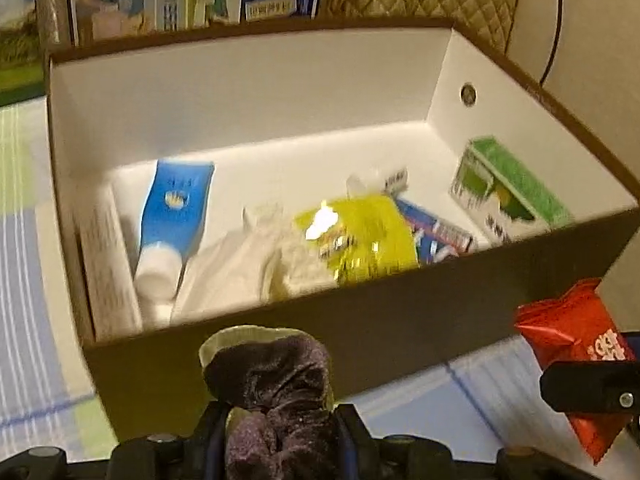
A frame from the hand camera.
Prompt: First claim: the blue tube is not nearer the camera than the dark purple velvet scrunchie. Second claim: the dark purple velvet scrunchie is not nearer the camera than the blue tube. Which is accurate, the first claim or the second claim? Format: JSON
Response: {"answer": "the first claim"}

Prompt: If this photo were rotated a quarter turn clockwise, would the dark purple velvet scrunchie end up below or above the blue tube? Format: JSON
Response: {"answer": "below"}

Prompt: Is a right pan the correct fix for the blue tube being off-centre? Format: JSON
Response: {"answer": "no"}

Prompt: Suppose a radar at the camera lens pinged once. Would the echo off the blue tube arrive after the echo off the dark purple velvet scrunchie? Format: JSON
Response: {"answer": "yes"}

